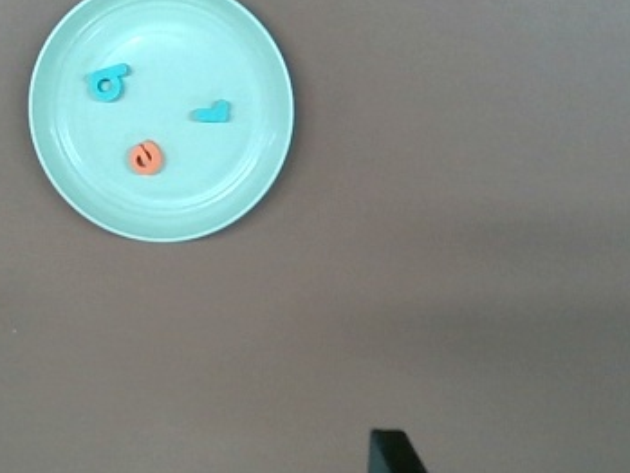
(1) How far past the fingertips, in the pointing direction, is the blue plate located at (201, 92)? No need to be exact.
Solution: 39 centimetres
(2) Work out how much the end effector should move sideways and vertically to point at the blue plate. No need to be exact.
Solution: Right: 0 centimetres, up: 9 centimetres
